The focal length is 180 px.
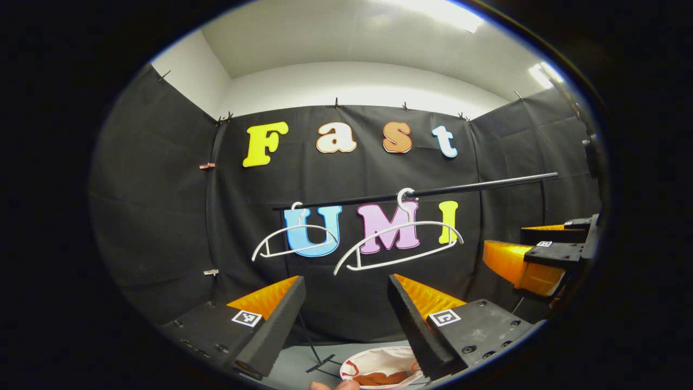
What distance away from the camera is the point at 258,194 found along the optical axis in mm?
892

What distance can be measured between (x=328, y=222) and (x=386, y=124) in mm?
801

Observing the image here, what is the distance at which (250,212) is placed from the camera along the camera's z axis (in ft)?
2.878

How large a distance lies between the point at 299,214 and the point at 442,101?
1.837 metres

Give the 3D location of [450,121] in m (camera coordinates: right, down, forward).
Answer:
(0.849, -0.713, 1.086)

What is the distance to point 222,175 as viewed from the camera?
2.861ft

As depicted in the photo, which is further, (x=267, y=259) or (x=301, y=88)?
(x=301, y=88)

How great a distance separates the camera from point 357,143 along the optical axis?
3.243 ft

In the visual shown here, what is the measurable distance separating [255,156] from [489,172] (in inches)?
62.34

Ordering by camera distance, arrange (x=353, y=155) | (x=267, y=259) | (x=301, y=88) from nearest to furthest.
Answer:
(x=267, y=259)
(x=353, y=155)
(x=301, y=88)

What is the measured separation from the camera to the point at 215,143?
884mm

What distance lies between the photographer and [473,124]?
1054 millimetres

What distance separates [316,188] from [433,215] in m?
0.693

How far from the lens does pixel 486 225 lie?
91.9 cm

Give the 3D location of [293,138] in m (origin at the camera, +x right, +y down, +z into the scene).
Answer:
(-0.317, -0.411, 0.954)

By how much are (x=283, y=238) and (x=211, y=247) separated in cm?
49.0

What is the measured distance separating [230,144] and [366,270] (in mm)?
1215

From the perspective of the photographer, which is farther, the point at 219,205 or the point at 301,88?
the point at 301,88

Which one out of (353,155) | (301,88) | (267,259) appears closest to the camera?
(267,259)

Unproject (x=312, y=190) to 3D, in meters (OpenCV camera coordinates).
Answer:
(-0.182, -0.049, 0.923)

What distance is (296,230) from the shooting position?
860 millimetres

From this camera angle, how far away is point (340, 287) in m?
0.827

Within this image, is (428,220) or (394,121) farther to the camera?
(394,121)
